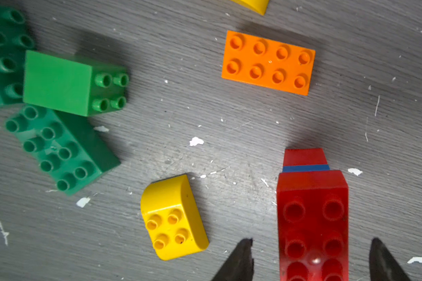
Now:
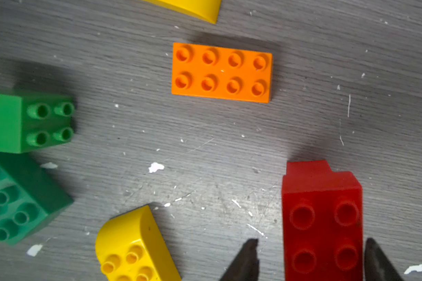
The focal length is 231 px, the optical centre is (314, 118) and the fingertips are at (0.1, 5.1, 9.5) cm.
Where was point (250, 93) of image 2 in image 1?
[292, 85]
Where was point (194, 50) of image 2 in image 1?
[246, 39]
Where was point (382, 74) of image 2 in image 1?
[411, 79]
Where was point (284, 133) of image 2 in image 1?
[315, 124]
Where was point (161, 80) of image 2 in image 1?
[208, 62]
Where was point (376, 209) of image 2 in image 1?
[389, 203]
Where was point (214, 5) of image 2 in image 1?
out of view
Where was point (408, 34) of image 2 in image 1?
out of view
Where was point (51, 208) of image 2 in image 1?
[104, 167]
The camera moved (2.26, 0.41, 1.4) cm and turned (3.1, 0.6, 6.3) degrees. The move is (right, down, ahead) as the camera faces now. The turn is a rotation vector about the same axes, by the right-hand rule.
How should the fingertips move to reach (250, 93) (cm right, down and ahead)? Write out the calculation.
Same point in image 1: (292, 85)
Lens distortion: small
Corrected for the turn = (292, 85) rotated by (-3.1, -0.6, -6.3) degrees = (287, 100)
Shift in x = 287 − 250 = 37 px
Pixels from centre = 287 − 314 = -27 px
Depth = (focal length × move right − pixels from centre × move ahead) / shift = (231 × 2.26 − (-27) × 1.4) / 37 = (522.06 − (-37.8)) / 37 = 559.86 / 37 = 15.1 cm
Right of the camera = (x − centre x) × depth / focal length = (250 − 314) × 15.1 / 231 = -4.2 cm
Down from the camera = (y − centre y) × depth / focal length = (93 − 118) × 15.1 / 231 = -1.6 cm
From the fingertips = (right, down, depth) − fingertips = (-4.2, -1.6, 15.1) − (0.1, 5.1, 9.5) = (-4.3, -6.7, 5.6) cm
Would closing now pinch that exact spot? no
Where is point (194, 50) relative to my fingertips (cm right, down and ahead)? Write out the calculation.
Same point in image 1: (246, 39)
Lens distortion: small
Corrected for the turn = (246, 39) rotated by (-3.1, -0.6, -6.3) degrees = (237, 60)
Shift in x = 237 − 194 = 43 px
Pixels from centre = 237 − 314 = -77 px
Depth = (focal length × move right − pixels from centre × move ahead) / shift = (231 × 2.26 − (-77) × 1.4) / 43 = (522.06 − (-107.8)) / 43 = 629.86 / 43 = 14.6 cm
Right of the camera ≈ -7.6 cm
Down from the camera ≈ -4.1 cm
From the fingertips = (right, down, depth) − fingertips = (-7.6, -4.1, 14.6) − (0.1, 5.1, 9.5) = (-7.7, -9.2, 5.1) cm
Would closing now pinch that exact spot? no
